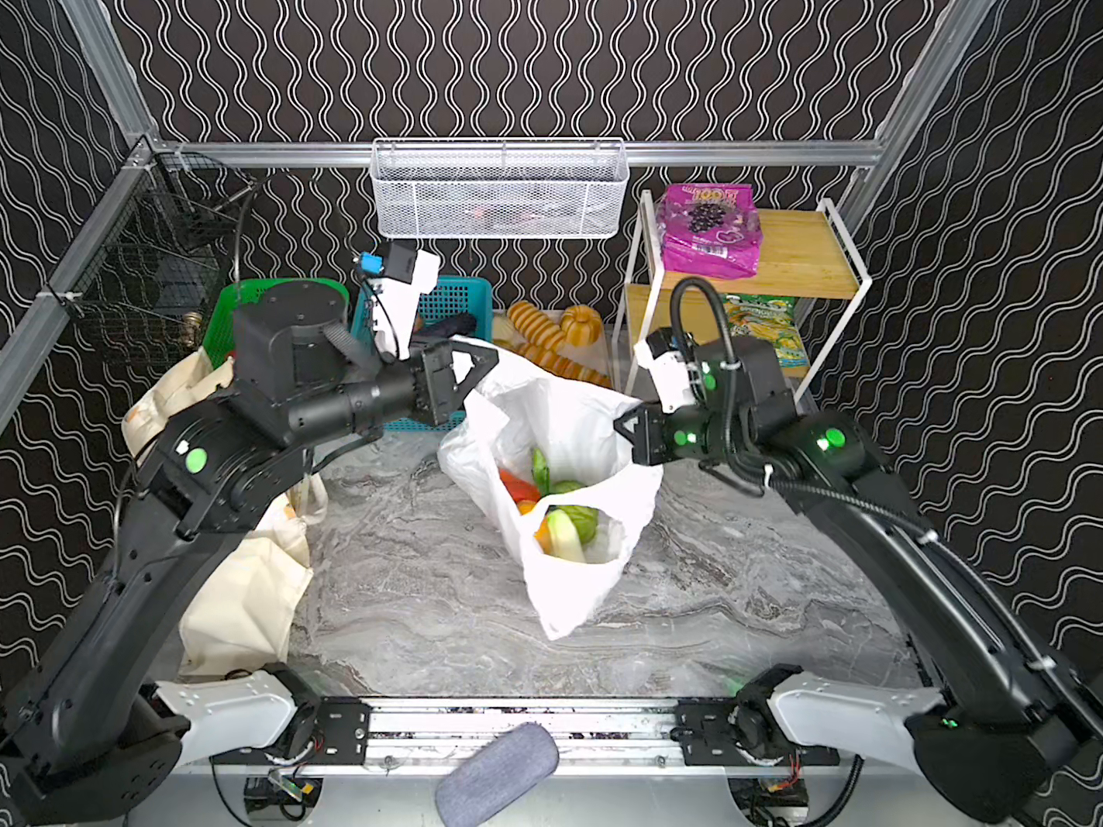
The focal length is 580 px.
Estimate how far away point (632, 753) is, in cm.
75.3
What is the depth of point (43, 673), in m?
0.373
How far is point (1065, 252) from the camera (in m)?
0.651
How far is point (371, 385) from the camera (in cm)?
44.6
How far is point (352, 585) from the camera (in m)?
0.889
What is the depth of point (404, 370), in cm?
46.2
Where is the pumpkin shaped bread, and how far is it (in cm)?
(582, 325), 118.0 cm
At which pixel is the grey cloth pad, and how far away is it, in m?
(523, 755), 0.719 m
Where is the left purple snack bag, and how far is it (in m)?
(715, 232), 0.816 m
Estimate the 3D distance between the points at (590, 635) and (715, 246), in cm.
58.0
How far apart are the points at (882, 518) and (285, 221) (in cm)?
101.0
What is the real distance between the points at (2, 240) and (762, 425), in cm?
84.0
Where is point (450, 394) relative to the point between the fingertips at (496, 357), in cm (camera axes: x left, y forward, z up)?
4.0, -4.0, -3.3
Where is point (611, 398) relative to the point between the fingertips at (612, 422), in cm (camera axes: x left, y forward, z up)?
1.6, -6.2, 3.1
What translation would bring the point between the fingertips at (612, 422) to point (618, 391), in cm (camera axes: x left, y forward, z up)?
0.9, -6.6, 3.9
